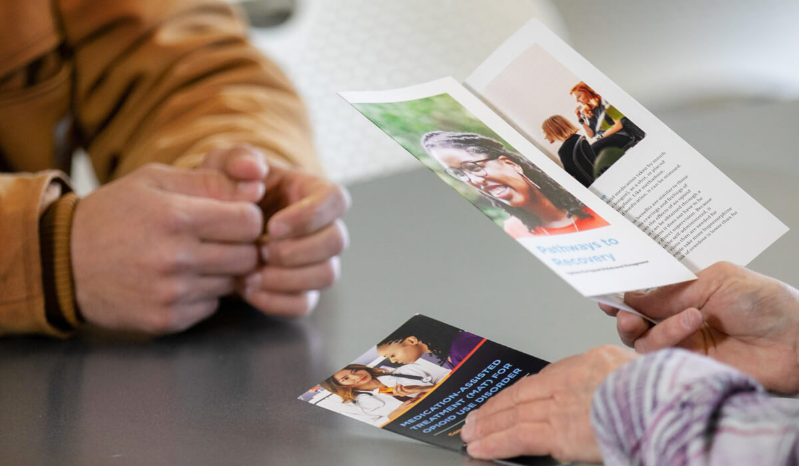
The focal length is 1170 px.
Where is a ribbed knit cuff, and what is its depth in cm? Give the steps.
Pixel: (58, 265)
Edge pixels: (56, 200), (61, 330)
Span in the image = sqrt((61 - 56)**2 + (330 - 200)**2) = 130 px
Real span ~ 7.5 cm
Distance from the camera = focal length * real span / span in the image = 1170 * 7.5 / 130 = 67.5 cm
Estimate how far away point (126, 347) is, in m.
0.672
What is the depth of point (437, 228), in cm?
85.3
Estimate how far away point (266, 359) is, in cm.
65.3
